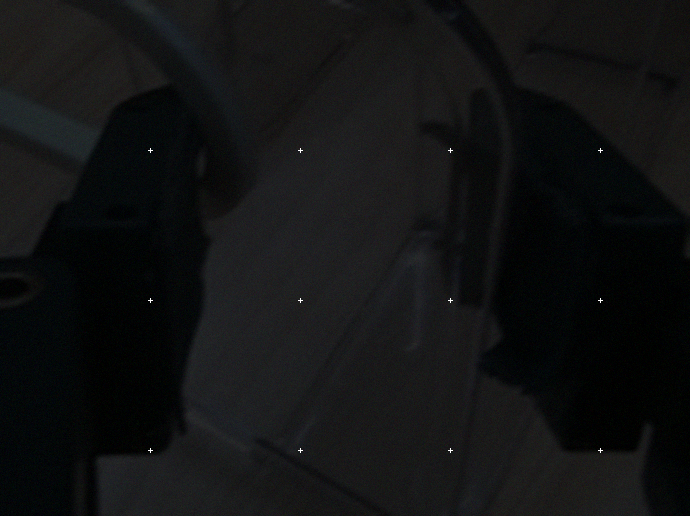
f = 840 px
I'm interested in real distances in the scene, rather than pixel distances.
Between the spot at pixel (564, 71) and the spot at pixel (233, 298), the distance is 12.8cm.
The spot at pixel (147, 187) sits 8.5cm from the camera.
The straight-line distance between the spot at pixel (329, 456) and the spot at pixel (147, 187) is 12.2cm.
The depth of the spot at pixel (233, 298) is 21.8cm.
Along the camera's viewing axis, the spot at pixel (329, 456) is 19.5cm out.
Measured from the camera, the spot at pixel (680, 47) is 26.8cm away.
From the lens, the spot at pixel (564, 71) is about 26.3cm away.
